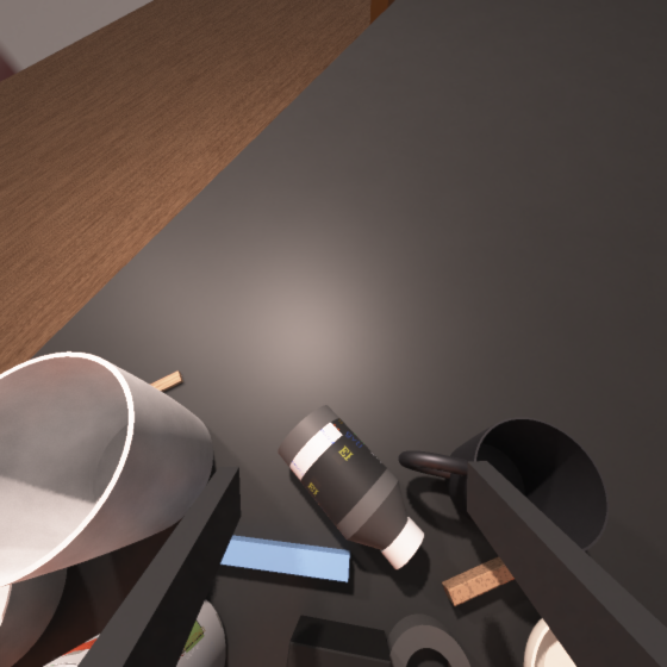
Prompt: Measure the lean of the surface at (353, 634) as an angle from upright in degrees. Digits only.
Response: 0

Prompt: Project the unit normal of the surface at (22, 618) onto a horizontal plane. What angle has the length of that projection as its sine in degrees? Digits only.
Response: 83

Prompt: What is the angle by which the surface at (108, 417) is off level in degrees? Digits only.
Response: 85

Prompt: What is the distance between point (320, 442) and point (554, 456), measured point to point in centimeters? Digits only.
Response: 16.1

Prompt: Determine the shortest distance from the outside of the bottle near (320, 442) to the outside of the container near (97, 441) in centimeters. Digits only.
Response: 6.3

